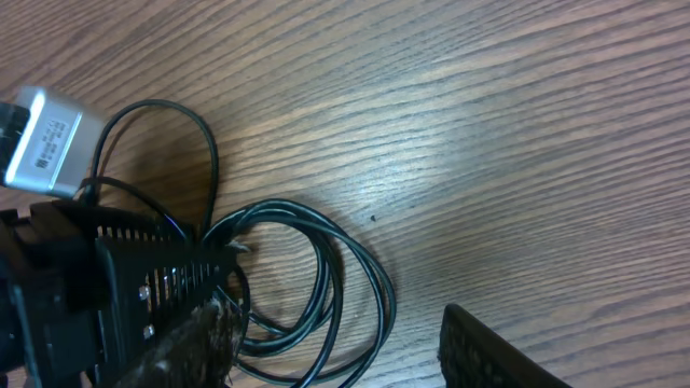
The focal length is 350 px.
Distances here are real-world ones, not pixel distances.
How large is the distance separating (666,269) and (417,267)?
13.4cm

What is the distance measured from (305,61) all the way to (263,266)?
14.2 cm

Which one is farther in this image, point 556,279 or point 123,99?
point 123,99

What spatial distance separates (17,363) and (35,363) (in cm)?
2.4

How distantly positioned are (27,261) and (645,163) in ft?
0.983

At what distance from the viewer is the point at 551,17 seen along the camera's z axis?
0.199 metres

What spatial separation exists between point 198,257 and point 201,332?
0.129 m

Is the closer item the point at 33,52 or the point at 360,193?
the point at 360,193

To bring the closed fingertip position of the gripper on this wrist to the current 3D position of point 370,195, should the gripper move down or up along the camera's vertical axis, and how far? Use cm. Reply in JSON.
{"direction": "up", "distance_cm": 3.3}

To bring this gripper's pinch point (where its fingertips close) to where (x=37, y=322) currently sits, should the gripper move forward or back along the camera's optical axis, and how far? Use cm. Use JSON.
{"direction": "forward", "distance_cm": 3.2}

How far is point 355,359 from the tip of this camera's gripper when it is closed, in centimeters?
15.5

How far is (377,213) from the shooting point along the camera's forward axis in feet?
0.734

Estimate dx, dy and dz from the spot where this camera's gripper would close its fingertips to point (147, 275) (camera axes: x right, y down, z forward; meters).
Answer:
(-0.091, 0.004, 0.068)

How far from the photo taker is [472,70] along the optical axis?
0.209 metres

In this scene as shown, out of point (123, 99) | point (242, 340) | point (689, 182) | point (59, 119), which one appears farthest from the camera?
point (123, 99)

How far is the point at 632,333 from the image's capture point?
194mm

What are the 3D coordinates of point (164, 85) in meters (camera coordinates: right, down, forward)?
(-0.131, -0.079, 0.256)

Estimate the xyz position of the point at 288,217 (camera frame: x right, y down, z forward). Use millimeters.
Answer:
(-35, 16, 226)

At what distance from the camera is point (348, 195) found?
0.228 m

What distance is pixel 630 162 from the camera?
192mm

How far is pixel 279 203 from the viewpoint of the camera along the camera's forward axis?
229 mm

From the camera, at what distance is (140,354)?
160 millimetres

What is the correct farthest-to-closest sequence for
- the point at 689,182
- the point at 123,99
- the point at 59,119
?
the point at 123,99, the point at 689,182, the point at 59,119

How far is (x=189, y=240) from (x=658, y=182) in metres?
0.287

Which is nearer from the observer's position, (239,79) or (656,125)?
(656,125)

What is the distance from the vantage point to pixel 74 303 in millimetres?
142

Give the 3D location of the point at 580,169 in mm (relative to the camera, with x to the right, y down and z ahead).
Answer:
(136, -13, 198)
